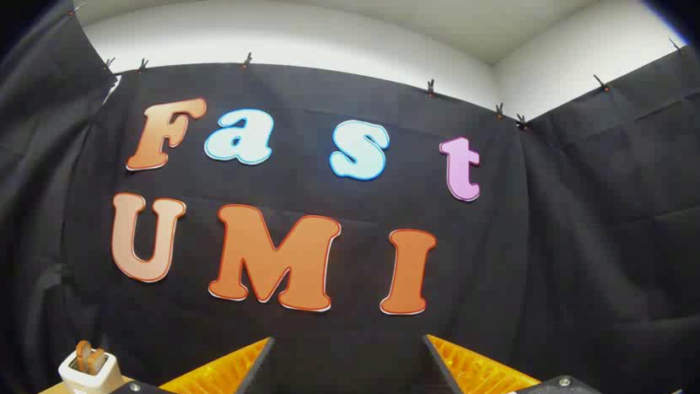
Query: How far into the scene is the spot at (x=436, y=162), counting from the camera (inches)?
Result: 37.3 inches
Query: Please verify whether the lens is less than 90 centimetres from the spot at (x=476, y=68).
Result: No
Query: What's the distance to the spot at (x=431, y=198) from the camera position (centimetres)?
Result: 90.3 centimetres
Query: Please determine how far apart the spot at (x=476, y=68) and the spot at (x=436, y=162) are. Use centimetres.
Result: 139.5 centimetres
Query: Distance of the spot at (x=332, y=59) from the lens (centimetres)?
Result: 140.9 centimetres
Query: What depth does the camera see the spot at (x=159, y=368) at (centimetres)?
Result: 59.8 centimetres
